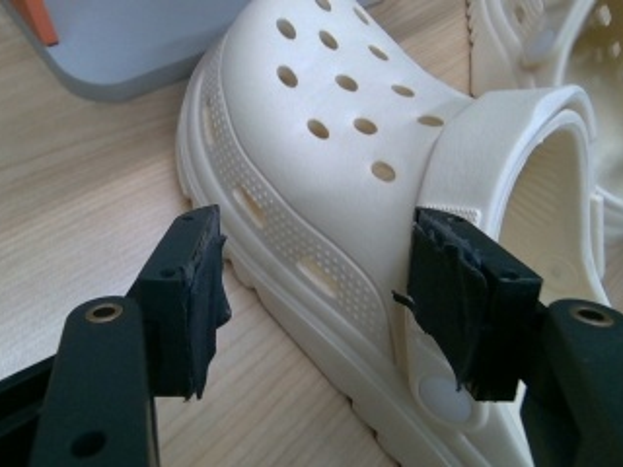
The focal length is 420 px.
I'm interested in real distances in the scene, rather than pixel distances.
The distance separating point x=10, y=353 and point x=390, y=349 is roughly 13.0 centimetres.
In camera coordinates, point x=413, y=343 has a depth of 12.0 centimetres.
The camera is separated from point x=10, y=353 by 13.7 centimetres.
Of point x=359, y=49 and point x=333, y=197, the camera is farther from point x=359, y=49.
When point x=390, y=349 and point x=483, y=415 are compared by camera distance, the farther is point x=390, y=349.
